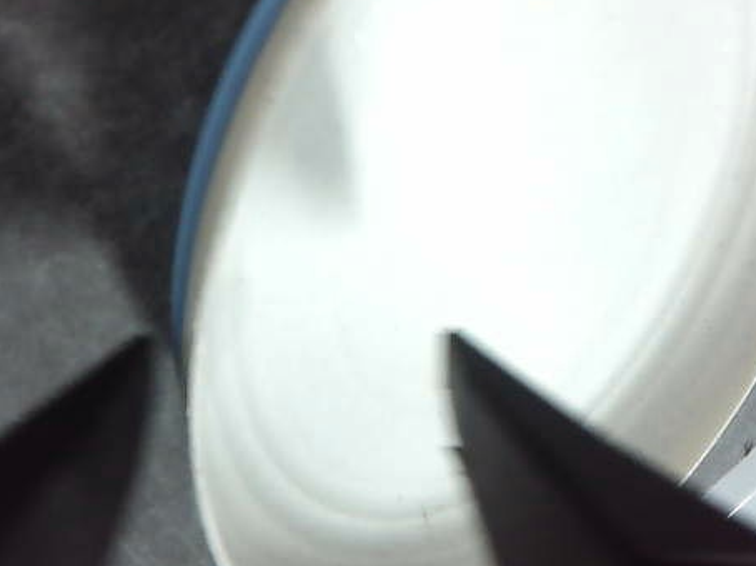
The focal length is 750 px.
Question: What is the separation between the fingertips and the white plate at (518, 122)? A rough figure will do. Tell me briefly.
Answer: 0.08 meters, roughly.

